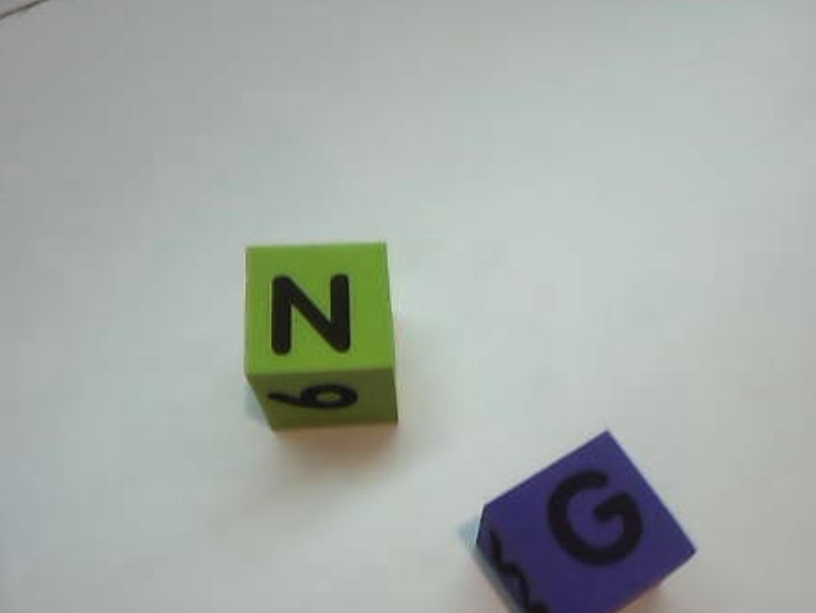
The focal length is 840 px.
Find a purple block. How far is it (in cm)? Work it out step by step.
Position in the image: (582, 536)
Endpoints: (534, 474), (622, 607)
Size in the image = sqrt((622 - 534)**2 + (607 - 474)**2) = 159 px
True size ~ 5.0 cm
Depth = focal length * true size / size in the image = 840 * 5.0 / 159 = 26.4 cm
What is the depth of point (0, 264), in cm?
34.6
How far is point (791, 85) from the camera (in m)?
0.408
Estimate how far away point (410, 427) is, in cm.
33.0
